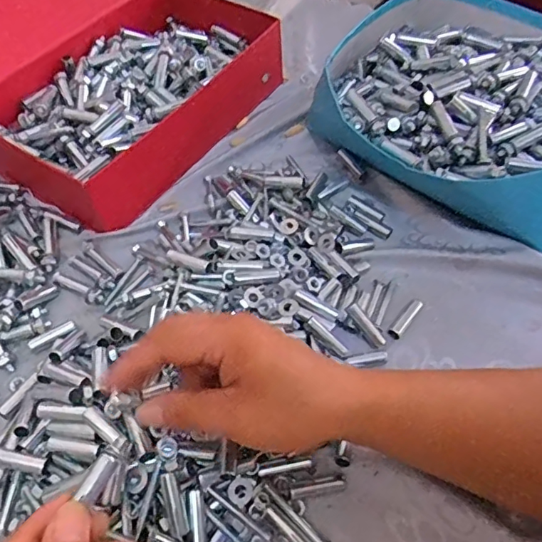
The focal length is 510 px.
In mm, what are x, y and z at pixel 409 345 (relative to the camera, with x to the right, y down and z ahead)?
(114, 61, 417)

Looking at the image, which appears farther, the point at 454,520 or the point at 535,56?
the point at 535,56

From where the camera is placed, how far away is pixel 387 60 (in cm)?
52.6

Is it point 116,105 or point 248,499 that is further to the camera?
point 116,105

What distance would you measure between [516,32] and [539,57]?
0.062 metres

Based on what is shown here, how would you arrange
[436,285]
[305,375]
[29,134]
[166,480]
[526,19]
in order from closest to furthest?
[305,375], [166,480], [436,285], [29,134], [526,19]

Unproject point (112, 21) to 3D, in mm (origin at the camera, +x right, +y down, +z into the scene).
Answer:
(-184, -291, 597)

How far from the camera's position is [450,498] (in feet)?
1.130

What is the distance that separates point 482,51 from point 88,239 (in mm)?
454

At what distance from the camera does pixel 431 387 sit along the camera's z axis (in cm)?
31.1

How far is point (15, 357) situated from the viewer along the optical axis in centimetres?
41.9

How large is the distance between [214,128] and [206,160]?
4.5 cm

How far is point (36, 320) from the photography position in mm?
429

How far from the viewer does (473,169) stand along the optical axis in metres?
0.430

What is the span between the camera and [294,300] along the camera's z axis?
1.365 ft

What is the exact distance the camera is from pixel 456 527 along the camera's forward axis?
0.338 metres

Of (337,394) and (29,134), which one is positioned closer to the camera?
(337,394)

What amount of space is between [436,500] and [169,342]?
0.214m

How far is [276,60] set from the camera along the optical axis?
0.588 meters

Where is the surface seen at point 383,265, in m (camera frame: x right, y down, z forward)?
(0.102, -0.005, 0.459)

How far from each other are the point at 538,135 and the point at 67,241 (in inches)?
17.36

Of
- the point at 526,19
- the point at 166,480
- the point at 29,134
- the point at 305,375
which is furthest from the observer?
the point at 526,19

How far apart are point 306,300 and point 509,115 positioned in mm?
251
